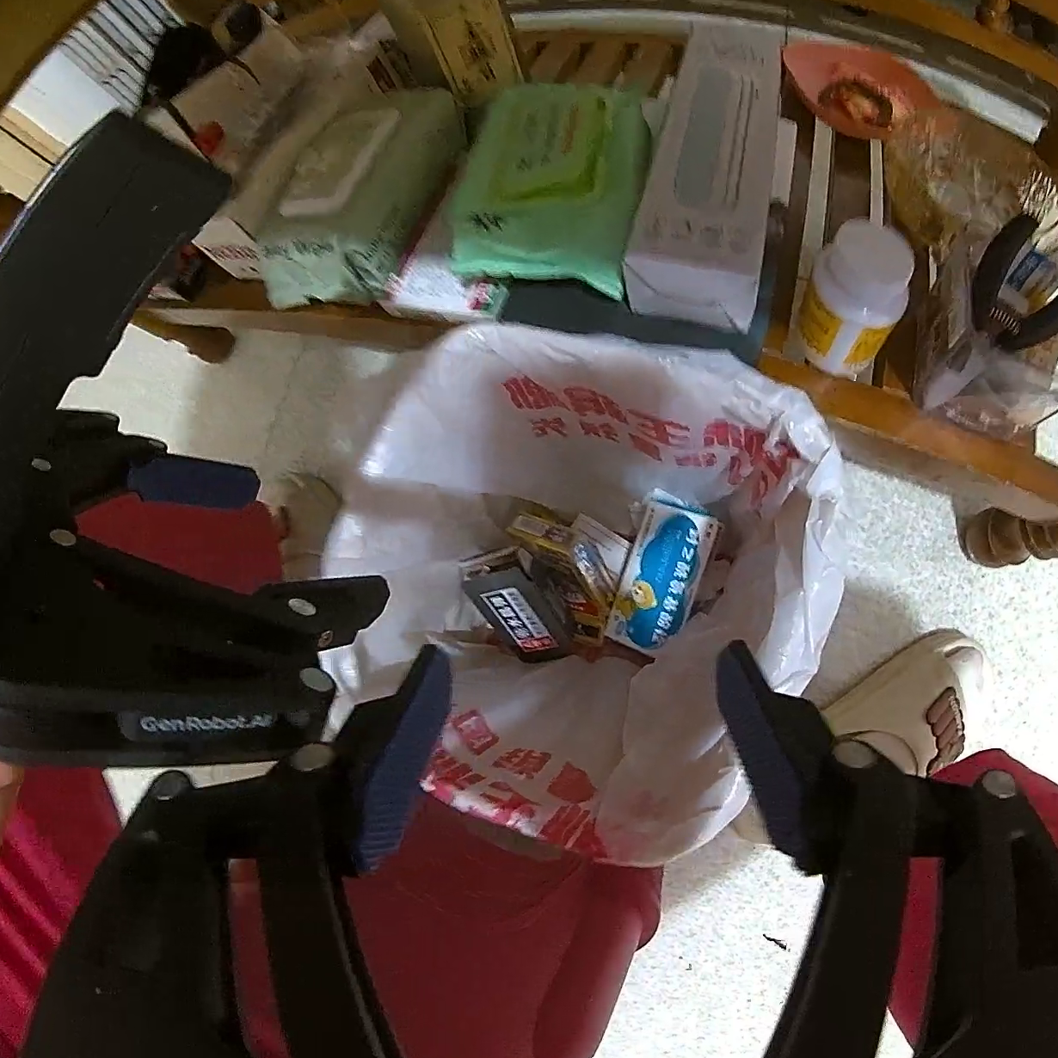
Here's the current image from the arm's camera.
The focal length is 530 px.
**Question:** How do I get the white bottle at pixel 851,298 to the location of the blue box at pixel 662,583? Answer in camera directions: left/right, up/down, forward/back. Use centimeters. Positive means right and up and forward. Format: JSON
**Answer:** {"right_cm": -6.4, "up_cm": -14.5, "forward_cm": 18.0}

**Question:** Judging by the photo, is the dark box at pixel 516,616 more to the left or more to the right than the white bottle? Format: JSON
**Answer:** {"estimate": "left"}

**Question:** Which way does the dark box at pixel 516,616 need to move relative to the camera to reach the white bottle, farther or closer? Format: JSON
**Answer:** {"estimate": "closer"}

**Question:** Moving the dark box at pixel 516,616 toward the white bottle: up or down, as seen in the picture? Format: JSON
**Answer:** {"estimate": "up"}

